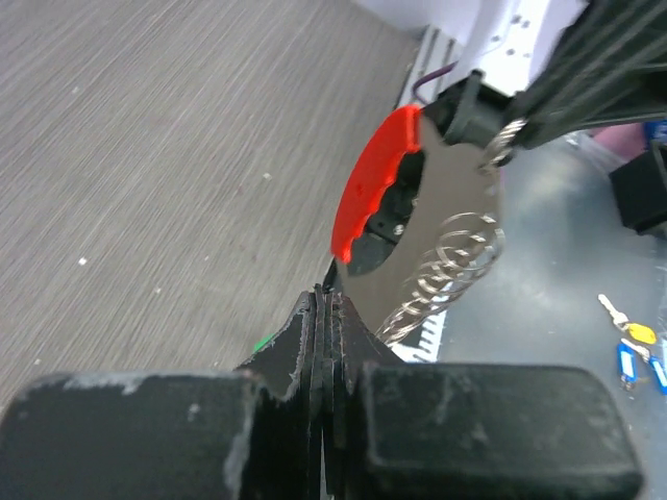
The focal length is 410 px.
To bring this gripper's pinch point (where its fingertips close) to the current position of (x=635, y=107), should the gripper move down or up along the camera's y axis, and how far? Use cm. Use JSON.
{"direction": "up", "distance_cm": 7.1}

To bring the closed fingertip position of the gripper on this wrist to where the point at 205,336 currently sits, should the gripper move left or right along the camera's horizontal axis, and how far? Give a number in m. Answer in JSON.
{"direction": "left", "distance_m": 0.103}

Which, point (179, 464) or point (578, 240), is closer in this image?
point (179, 464)

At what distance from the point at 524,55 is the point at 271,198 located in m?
0.270

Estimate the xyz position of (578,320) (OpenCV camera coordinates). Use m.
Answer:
(0.306, 0.085, 0.507)

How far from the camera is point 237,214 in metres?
0.391

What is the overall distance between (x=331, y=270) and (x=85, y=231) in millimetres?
217

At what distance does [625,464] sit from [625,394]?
58.7 cm

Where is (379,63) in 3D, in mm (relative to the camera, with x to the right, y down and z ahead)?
(63, -260, 560)

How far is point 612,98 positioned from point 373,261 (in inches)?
11.78

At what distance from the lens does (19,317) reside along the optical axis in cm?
29.4

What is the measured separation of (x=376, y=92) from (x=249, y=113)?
18.3cm

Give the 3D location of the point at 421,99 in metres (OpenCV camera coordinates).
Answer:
(0.118, -0.207, 0.554)

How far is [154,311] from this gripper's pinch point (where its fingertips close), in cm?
23.2

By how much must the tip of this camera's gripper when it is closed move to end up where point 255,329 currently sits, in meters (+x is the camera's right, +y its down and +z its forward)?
(-0.065, 0.049, 0.206)

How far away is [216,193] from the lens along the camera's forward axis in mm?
391

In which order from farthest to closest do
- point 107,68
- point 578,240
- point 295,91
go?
point 578,240 > point 295,91 > point 107,68

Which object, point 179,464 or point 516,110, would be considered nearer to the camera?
point 179,464

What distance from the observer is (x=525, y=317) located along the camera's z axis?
0.475m

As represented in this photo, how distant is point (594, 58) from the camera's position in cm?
11.7

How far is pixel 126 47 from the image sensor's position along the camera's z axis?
0.416 meters

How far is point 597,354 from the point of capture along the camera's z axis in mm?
496

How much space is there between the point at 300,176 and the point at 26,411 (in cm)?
41.4

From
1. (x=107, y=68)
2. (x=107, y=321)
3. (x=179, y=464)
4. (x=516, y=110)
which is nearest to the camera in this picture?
(x=179, y=464)

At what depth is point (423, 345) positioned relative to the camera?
41.0cm

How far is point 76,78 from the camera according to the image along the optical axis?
382mm

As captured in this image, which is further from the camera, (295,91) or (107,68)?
(295,91)
